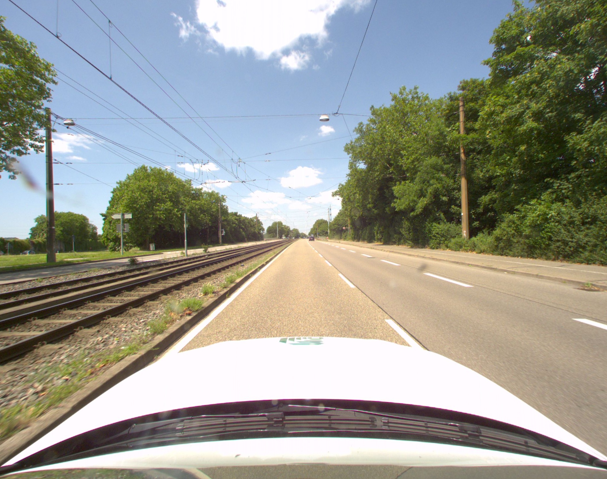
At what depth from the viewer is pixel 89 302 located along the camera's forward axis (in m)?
6.70

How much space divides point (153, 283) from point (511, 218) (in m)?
18.2

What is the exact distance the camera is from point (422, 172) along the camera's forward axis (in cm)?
2466

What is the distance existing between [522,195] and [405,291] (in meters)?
12.9

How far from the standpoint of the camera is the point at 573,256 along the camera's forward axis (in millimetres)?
12275

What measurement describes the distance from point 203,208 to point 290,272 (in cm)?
5482

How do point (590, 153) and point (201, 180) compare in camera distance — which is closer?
point (590, 153)

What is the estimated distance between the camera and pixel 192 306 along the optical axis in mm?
5147

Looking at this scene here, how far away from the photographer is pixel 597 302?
612 centimetres

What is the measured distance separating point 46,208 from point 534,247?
31.6 meters

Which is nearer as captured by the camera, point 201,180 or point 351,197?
point 201,180

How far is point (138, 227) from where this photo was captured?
46690 mm

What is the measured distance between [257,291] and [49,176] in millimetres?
22375

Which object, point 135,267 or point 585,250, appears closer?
point 585,250

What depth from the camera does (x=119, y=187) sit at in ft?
149

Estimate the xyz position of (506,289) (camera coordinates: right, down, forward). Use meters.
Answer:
(5.64, 1.37, 7.68)

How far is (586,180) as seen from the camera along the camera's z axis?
1191cm

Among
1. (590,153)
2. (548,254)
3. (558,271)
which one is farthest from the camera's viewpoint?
(548,254)

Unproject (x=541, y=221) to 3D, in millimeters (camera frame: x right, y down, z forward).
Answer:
(11503, -869, 13339)

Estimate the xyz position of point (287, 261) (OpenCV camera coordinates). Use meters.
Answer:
(-0.98, 1.32, 16.39)

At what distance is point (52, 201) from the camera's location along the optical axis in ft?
65.6

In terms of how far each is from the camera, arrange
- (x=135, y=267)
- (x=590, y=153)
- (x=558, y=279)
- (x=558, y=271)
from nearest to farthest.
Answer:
(x=558, y=279)
(x=558, y=271)
(x=590, y=153)
(x=135, y=267)

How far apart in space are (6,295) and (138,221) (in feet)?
145
